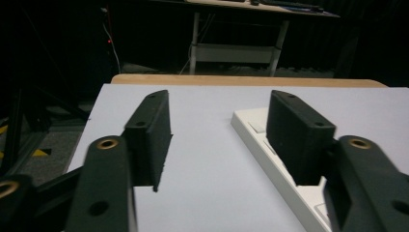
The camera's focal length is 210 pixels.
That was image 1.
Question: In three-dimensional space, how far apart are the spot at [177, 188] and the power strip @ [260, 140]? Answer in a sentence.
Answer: The straight-line distance between the spot at [177, 188] and the power strip @ [260, 140] is 0.13 m.

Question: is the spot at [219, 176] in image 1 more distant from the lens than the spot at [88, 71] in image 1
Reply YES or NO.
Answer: NO.

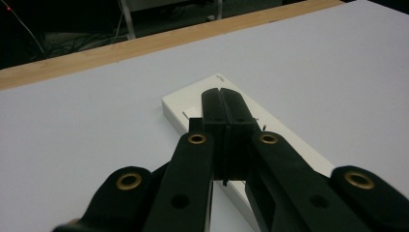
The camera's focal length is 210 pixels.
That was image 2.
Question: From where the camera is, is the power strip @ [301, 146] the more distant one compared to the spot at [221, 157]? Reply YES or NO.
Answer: YES.

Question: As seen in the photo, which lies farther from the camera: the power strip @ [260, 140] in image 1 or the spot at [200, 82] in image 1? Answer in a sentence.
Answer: Comparing how far the power strip @ [260, 140] in image 1 and the spot at [200, 82] in image 1 are from the camera, the farther is the spot at [200, 82] in image 1.

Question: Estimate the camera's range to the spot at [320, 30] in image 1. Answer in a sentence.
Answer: The range from the camera to the spot at [320, 30] in image 1 is 2.40 m.

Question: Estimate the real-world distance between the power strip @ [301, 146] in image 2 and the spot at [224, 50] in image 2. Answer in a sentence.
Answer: The power strip @ [301, 146] in image 2 and the spot at [224, 50] in image 2 are 0.23 m apart.

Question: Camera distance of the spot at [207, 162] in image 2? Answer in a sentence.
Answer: The distance between the lens and the spot at [207, 162] in image 2 is 0.07 m.

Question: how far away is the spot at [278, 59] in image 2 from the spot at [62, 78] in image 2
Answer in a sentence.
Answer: Between the spot at [62, 78] in image 2 and the spot at [278, 59] in image 2, the distance is 0.34 m.

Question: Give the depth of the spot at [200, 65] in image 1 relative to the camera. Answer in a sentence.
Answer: Measured from the camera, the spot at [200, 65] in image 1 is 2.58 m away.

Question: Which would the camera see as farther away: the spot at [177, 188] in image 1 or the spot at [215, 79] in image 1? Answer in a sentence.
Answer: Measured from the camera, the farther of the spot at [177, 188] in image 1 and the spot at [215, 79] in image 1 is the spot at [215, 79] in image 1.

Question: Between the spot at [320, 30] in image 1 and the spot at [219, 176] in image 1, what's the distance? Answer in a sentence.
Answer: From the spot at [320, 30] in image 1 to the spot at [219, 176] in image 1 it is 2.73 m.

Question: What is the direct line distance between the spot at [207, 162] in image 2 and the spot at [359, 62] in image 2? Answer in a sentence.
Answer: The actual distance between the spot at [207, 162] in image 2 and the spot at [359, 62] in image 2 is close to 0.38 m.

